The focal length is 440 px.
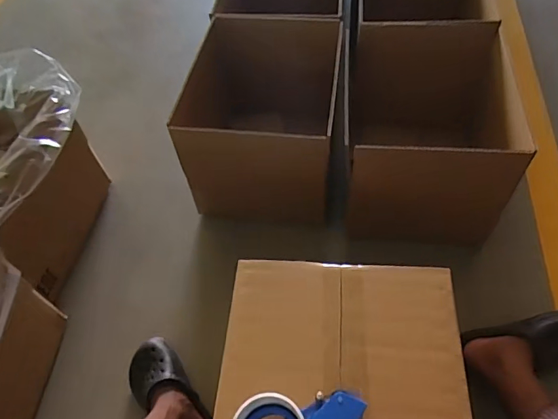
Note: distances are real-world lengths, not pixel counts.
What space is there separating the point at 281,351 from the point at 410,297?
20.0 cm

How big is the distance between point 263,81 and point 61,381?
2.689 feet

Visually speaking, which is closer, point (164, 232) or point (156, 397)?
point (156, 397)

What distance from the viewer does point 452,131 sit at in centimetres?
110.2

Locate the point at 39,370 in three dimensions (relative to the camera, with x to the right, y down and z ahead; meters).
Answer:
(-0.462, 0.312, 0.846)

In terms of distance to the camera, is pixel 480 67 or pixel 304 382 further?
pixel 480 67

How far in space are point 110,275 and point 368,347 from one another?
0.673 metres

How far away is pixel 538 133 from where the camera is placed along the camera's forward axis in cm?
117.1

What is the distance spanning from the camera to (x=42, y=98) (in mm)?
930

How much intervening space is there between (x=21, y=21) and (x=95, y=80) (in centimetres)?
45.2

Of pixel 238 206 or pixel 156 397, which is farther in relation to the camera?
pixel 238 206

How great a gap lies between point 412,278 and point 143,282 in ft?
2.090

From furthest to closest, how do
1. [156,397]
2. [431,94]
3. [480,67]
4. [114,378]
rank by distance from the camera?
[431,94], [480,67], [114,378], [156,397]

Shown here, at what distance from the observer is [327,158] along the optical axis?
0.897m

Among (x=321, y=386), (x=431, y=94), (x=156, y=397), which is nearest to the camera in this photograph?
(x=321, y=386)

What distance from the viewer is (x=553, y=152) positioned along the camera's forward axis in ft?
3.676

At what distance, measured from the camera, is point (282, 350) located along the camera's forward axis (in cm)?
60.8

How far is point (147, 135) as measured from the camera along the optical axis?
1.247m

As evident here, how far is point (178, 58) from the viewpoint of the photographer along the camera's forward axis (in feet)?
4.605

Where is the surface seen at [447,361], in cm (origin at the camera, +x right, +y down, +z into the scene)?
(22.3, 20.1, 57.9)

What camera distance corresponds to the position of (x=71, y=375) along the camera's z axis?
89.1cm

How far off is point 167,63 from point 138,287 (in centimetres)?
75.5

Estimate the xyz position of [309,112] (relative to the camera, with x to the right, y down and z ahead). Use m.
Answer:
(0.084, -0.265, 1.202)
